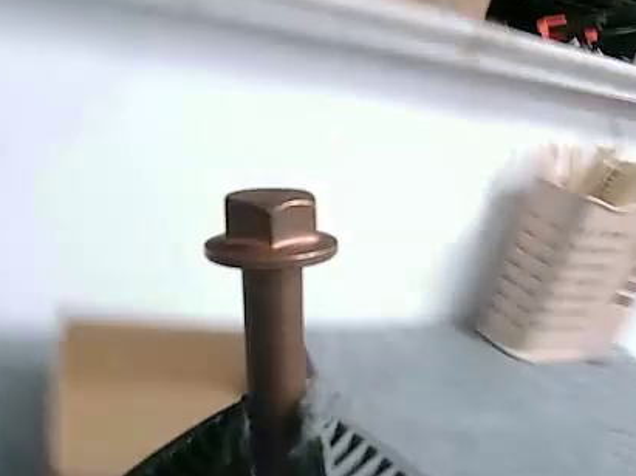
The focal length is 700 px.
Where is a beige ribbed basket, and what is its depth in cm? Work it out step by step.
Position in the image: (591, 263)
Edges: (521, 359), (626, 158)
Span in the image = √((626 − 521)² + (359 − 158)²) = 227 px
Actual span ≈ 22.9 cm
Distance from the camera = focal length × actual span ÷ span in the image = 700 × 22.9 ÷ 227 = 70.6 cm
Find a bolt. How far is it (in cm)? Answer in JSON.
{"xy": [274, 334], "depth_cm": 12.1}
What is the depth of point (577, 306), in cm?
67.7
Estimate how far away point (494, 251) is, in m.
0.70
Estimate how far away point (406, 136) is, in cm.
58.8
